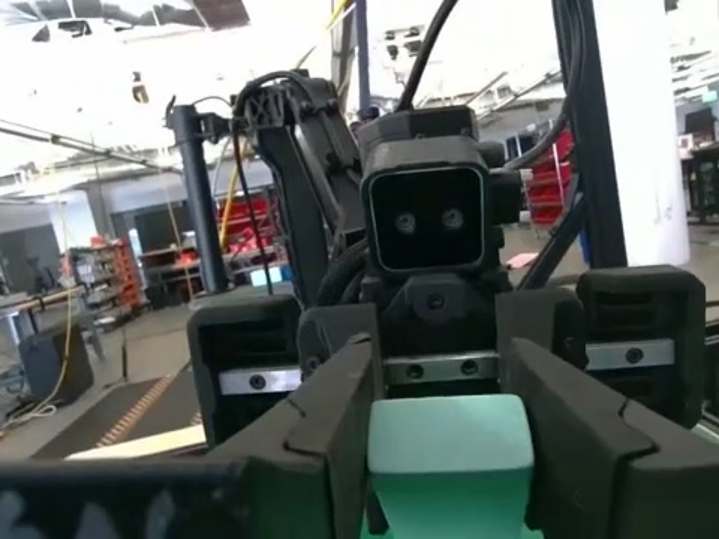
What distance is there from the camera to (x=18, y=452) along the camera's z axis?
3049 mm

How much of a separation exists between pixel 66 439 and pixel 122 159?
302.4cm

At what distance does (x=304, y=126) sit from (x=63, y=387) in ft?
14.098

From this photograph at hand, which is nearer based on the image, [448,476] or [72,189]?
[448,476]

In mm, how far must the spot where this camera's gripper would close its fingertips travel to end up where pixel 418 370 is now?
74

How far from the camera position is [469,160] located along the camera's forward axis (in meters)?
0.175

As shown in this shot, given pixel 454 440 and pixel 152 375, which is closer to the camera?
pixel 454 440

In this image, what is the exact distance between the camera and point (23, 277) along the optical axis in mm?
4801

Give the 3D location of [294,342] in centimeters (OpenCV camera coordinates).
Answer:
(-2.5, 2.8, 19.0)

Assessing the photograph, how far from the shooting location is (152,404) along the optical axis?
3.386 metres

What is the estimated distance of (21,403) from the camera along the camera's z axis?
12.727ft

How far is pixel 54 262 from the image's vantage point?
4.908 metres

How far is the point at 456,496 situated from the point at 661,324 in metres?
0.125

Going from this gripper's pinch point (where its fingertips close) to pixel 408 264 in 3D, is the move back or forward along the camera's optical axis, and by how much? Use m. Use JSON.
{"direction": "forward", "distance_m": 0.084}

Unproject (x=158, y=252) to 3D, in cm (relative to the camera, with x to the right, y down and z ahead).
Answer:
(-208.6, -17.9, 522.5)

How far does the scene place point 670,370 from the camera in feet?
0.549

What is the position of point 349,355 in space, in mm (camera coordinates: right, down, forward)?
(-2, 17, 96)

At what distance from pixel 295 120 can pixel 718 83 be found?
18.473 feet

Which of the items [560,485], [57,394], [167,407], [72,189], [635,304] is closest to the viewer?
[560,485]

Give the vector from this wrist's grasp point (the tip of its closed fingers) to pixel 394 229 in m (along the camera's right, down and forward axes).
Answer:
(-0.005, -0.035, 0.079)

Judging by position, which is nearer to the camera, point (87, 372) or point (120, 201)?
point (87, 372)

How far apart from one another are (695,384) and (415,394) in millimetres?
100

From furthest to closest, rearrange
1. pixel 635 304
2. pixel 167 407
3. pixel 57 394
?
pixel 57 394 > pixel 167 407 > pixel 635 304

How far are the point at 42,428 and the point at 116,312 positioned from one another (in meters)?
1.839

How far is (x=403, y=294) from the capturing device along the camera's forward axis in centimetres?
18.7

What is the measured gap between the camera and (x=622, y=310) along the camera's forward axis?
171 mm

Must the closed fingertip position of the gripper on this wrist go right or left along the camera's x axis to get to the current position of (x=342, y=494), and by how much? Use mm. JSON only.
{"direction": "left", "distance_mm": 21}
